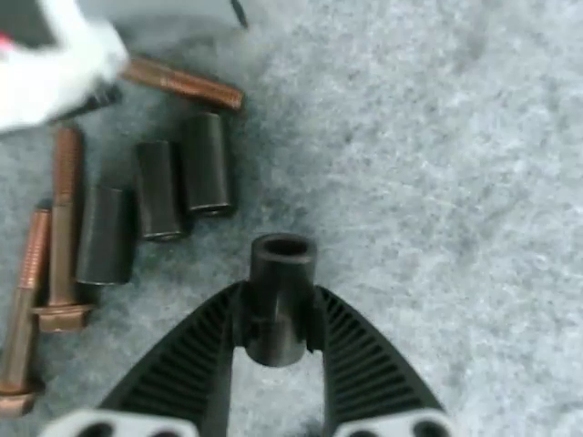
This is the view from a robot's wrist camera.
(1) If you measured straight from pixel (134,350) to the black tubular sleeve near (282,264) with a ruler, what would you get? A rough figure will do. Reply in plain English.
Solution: About 3 inches apart.
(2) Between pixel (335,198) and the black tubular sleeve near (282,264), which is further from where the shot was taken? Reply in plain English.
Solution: Pixel (335,198), by depth.
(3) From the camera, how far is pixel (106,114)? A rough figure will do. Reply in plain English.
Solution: Maybe 6 inches.
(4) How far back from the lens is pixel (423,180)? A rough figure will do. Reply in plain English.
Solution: That's 6 inches.
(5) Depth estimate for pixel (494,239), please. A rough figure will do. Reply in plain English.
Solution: 6 inches from the camera.
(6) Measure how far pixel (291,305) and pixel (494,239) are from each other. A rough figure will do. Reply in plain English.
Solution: About 3 inches, straight-line.
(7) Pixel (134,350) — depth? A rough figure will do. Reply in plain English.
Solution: I'd estimate 6 inches.
